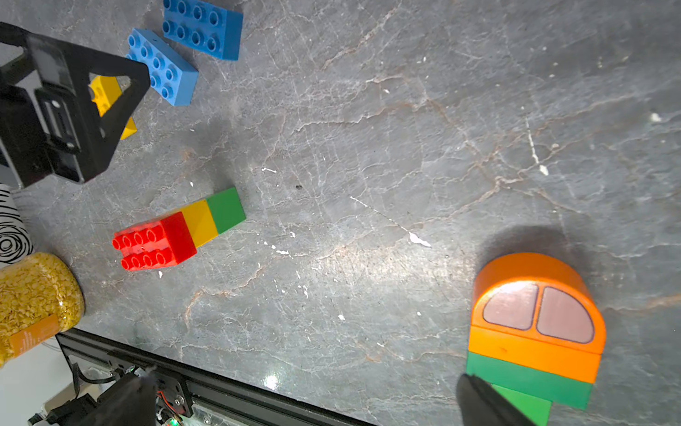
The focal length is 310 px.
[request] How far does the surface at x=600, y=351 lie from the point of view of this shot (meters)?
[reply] 0.185 meters
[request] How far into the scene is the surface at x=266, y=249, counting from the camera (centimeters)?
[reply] 29.8 centimeters
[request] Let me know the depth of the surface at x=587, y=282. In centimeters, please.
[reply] 20.6 centimeters
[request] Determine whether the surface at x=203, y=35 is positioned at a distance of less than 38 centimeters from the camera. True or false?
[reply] True
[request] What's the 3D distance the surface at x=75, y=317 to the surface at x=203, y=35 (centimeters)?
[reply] 52.0 centimeters
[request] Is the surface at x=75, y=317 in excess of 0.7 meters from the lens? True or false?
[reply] False
